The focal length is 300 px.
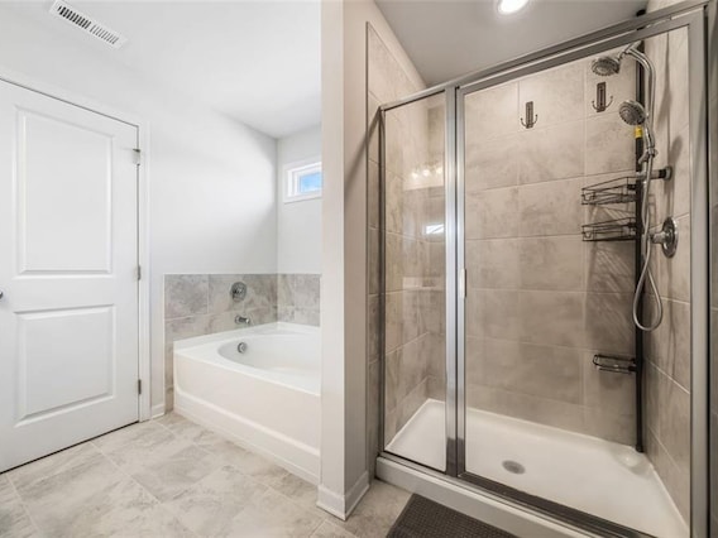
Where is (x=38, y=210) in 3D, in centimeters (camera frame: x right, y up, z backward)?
(-180, 33, -167)

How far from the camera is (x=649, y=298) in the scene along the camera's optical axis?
60.4 inches

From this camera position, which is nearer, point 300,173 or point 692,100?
point 692,100

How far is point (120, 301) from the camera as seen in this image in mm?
2000

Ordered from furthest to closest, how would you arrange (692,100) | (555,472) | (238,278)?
(238,278) > (555,472) > (692,100)

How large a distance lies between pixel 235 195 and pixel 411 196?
5.71 feet

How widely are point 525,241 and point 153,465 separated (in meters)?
2.48

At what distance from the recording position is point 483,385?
202 cm

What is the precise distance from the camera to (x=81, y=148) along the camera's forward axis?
1.82 meters

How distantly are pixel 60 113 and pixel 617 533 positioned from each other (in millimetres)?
3306

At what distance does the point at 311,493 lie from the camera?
1.42 meters

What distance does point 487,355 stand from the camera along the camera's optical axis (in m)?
2.02

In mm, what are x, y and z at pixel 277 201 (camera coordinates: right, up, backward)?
(-854, 708, -3132)

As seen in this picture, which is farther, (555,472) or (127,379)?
(127,379)

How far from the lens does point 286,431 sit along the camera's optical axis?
1606mm

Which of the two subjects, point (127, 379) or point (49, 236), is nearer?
point (49, 236)

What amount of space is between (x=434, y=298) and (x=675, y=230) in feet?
3.32

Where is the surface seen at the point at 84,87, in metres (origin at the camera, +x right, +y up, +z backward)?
(-1.70, 1.13, -1.84)

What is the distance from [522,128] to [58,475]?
3.21 meters

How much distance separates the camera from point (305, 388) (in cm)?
154

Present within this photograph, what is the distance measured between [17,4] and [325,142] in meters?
1.84

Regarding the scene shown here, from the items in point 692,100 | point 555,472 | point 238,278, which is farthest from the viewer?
point 238,278

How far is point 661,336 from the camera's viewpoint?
1.39 m
